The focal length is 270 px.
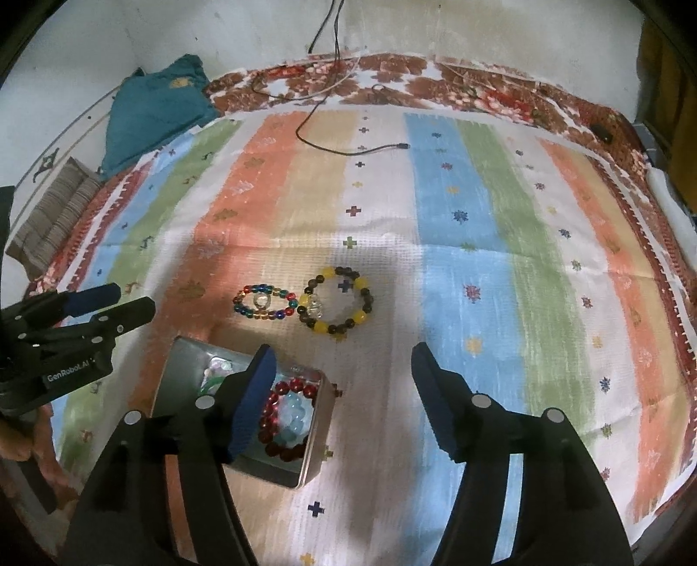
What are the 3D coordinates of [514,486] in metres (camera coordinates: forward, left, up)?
(0.159, -0.156, -0.188)

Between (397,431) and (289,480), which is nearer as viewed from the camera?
(289,480)

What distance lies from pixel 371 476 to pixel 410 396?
80 millimetres

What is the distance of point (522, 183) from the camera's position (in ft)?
1.20

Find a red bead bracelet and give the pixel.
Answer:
[283, 418]

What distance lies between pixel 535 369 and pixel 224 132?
71.9cm

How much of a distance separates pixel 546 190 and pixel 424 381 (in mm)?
459

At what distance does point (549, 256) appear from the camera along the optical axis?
11.24 inches

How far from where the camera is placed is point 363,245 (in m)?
0.31

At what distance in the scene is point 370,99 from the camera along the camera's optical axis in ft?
1.77

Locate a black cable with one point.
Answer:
(346, 153)

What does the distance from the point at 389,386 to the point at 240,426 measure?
175mm

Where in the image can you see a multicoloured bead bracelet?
[265,301]

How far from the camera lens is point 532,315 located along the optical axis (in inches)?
9.79

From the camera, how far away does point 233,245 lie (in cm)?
32.7

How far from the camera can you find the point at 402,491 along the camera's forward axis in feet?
0.57

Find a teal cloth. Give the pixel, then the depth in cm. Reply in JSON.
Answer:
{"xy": [153, 113], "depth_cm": 51.4}

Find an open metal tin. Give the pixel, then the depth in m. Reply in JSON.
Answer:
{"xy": [184, 376], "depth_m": 0.205}

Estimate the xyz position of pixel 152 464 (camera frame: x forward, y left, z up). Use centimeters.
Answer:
(5.1, 6.0, -5.5)

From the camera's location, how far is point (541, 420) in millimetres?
63

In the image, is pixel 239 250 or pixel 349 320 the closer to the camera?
pixel 349 320

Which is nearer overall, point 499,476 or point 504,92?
point 499,476

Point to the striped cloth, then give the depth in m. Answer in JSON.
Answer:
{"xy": [471, 227], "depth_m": 0.311}
